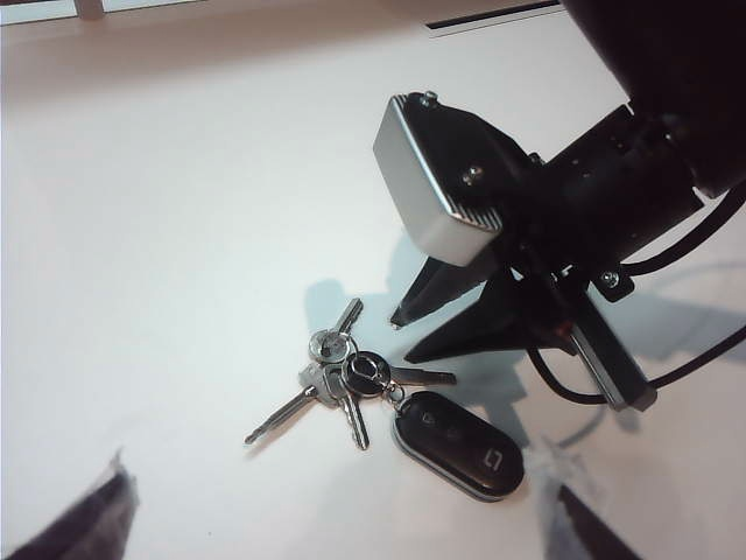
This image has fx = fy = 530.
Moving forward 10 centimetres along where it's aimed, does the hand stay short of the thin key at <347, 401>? Yes.
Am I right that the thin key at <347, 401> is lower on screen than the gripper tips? No.
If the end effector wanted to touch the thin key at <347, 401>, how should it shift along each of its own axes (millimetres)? 11 millimetres left, 113 millimetres down, 151 millimetres forward.
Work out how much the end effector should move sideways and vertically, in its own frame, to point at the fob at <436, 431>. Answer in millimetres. 35 millimetres right, 117 millimetres down.
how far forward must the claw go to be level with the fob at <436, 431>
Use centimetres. Approx. 13.4 centimetres.
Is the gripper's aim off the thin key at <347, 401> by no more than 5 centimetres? No.
